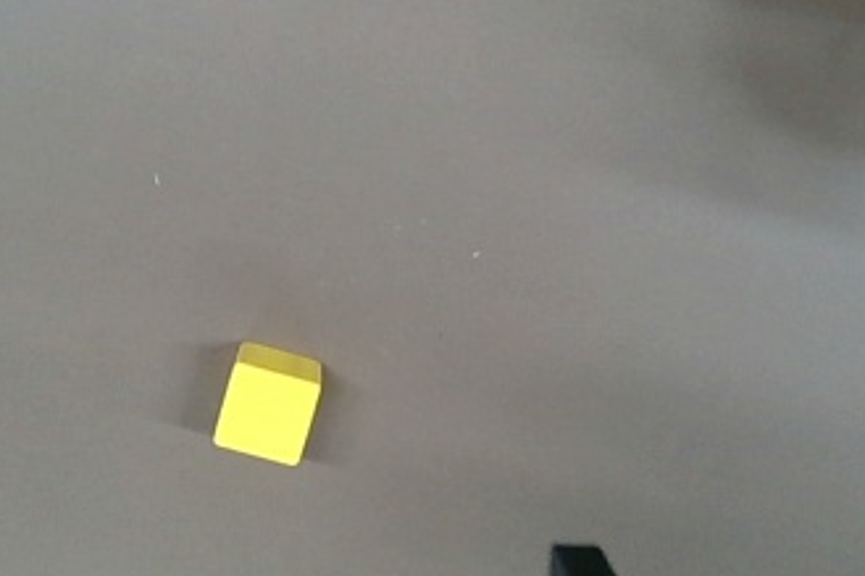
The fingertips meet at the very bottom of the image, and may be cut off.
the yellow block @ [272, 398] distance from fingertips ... 411mm
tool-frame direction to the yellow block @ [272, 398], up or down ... down
